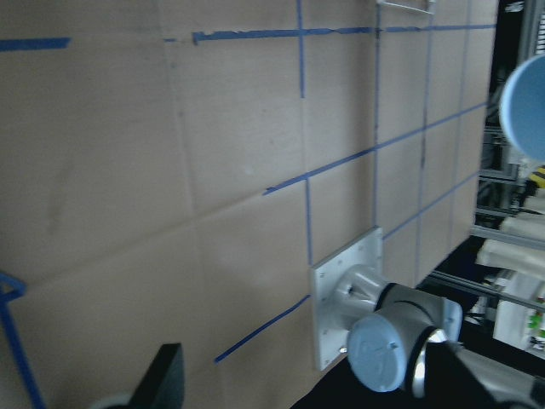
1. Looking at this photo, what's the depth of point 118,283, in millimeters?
491
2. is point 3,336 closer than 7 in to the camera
No
